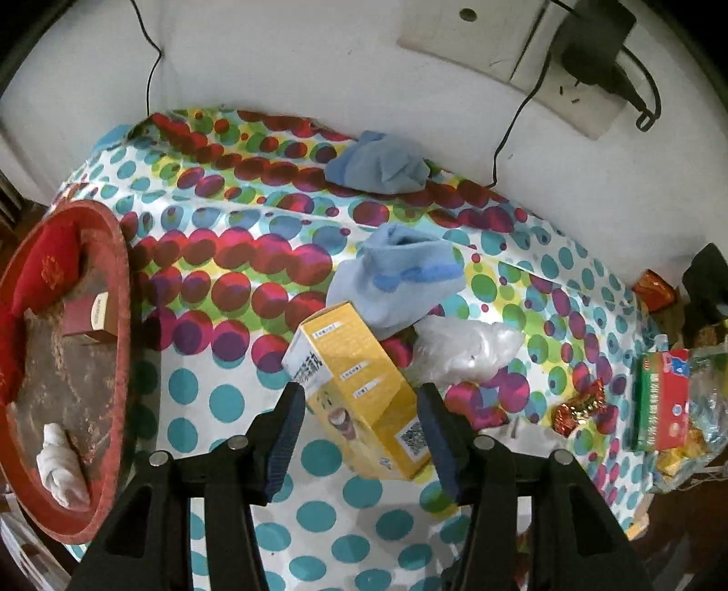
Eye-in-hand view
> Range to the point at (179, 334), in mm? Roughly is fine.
166
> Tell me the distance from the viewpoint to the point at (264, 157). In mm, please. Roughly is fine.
223
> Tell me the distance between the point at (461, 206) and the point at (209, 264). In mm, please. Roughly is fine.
211
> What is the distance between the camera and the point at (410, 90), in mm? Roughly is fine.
166
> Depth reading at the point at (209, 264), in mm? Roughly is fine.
184
